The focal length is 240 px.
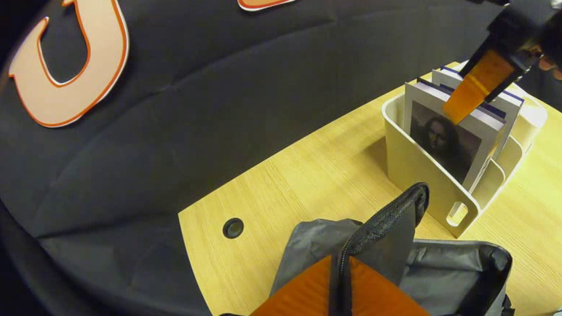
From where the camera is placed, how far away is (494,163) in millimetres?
254

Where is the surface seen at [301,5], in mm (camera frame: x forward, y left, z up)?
(339, -17, 314)

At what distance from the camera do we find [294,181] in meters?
0.533

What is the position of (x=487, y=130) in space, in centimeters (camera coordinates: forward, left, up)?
(20.0, -24.8, 4.2)

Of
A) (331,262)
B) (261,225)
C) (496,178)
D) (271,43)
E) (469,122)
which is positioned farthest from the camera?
(261,225)

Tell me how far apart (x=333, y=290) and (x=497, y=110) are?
1.193ft

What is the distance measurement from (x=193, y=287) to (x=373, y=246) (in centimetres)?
50.0

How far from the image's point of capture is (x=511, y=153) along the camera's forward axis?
0.908 feet

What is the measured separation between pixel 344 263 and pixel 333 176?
15.67 inches

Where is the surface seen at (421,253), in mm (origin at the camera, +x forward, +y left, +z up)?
(292, -215, -177)

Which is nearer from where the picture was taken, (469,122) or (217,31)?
(469,122)

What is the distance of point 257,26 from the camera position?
0.345 m

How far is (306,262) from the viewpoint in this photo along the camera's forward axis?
365 millimetres

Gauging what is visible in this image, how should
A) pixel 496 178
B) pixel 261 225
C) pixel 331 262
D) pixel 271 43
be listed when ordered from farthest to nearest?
pixel 261 225
pixel 271 43
pixel 496 178
pixel 331 262

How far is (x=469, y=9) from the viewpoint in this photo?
443 millimetres

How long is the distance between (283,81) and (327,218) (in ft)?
1.076

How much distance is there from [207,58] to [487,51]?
39.2cm

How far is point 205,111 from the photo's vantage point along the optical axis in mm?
428

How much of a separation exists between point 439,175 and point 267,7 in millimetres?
421

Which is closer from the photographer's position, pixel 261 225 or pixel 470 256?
pixel 470 256

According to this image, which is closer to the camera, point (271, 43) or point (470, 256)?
point (470, 256)

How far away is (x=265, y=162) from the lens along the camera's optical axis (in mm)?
603

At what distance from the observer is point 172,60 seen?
32.4 cm
